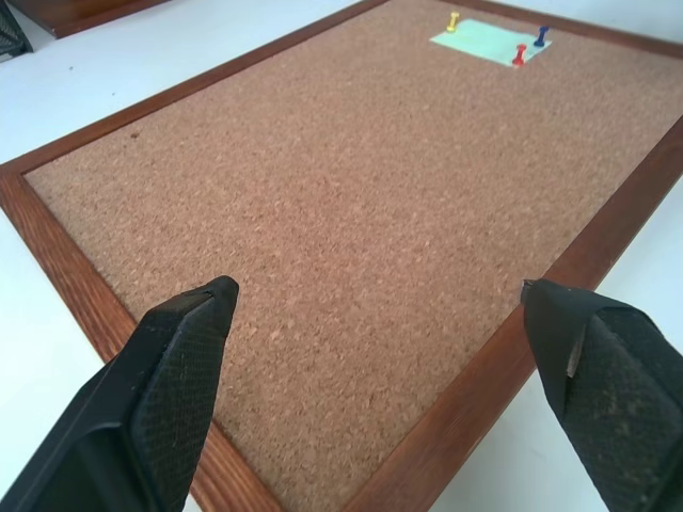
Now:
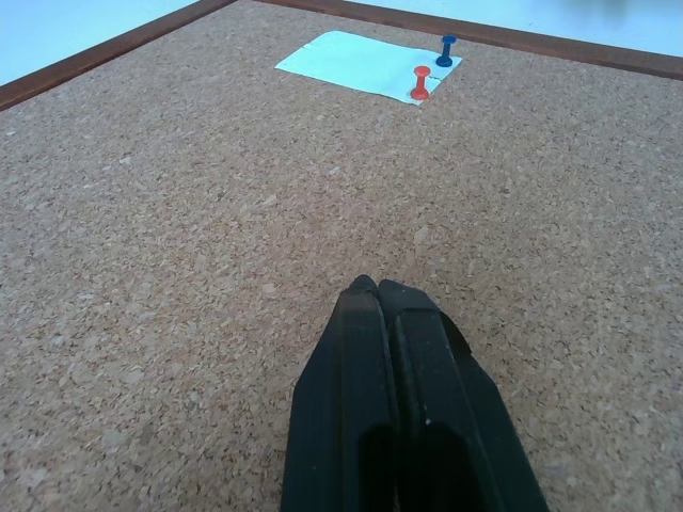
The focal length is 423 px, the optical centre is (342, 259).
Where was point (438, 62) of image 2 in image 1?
[535, 43]
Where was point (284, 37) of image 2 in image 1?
[435, 22]
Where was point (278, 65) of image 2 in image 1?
[430, 39]
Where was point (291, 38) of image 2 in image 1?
[440, 23]
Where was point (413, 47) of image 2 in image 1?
[520, 32]
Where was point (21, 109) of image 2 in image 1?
[285, 54]
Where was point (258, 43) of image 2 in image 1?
[418, 24]
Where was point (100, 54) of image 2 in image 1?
[322, 25]
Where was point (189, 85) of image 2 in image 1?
[377, 47]
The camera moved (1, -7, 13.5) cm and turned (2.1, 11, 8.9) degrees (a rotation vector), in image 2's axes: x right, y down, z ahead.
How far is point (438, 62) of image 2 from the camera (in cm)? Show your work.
In image 1: (535, 43)
Lens distortion: small
With the camera's turn undone = (535, 43) rotated by (-2.1, -11, -8.9) degrees = (411, 55)
Shift in x = 411 − 438 = -27 px
Pixels from centre = 411 − 342 = 69 px
Depth = (focal length × move right − pixels from centre × move ahead) / shift = (423 × 1 − 69 × 13.5) / (-27) = (423 − 931.5) / (-27) = -508.5 / (-27) = 18.8 cm
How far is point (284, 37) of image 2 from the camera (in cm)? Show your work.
In image 1: (435, 22)
Lens distortion: small
With the camera's turn undone = (435, 22) rotated by (-2.1, -11, -8.9) degrees = (317, 40)
Shift in x = 317 − 284 = 33 px
Pixels from centre = 317 − 342 = -25 px
Depth = (focal length × move right − pixels from centre × move ahead) / shift = (423 × 1 − (-25) × 13.5) / 33 = (423 − (-337.5)) / 33 = 760.5 / 33 = 23.0 cm
